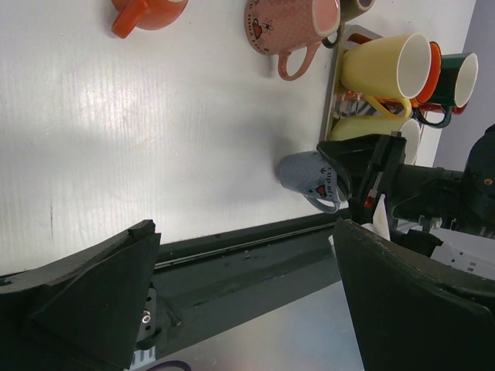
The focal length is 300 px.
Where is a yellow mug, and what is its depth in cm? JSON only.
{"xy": [387, 67], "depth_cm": 38.5}
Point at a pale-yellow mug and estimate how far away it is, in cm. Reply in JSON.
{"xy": [349, 127], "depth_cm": 45.2}
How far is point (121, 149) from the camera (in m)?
0.291
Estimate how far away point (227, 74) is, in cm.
34.2
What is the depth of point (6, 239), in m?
0.253
